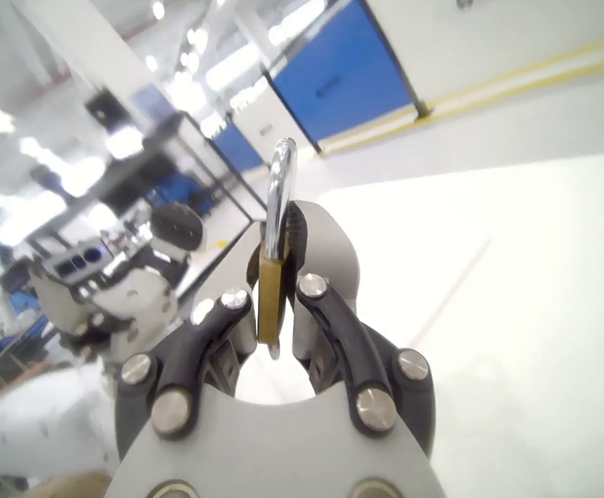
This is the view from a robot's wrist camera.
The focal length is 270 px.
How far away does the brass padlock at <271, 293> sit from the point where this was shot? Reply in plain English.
Around 0.10 m.

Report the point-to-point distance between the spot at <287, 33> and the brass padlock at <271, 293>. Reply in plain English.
Straight line: 5.52 m.

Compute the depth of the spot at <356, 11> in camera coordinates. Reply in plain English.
Approximately 1.98 m.

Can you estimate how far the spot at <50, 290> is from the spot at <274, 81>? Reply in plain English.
3.68 m

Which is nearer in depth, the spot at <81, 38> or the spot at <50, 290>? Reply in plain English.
It looks like the spot at <50, 290> is nearer.

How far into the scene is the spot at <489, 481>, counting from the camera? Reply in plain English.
Somewhere near 0.19 m.

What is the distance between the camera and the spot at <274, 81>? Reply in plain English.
3.22 m.

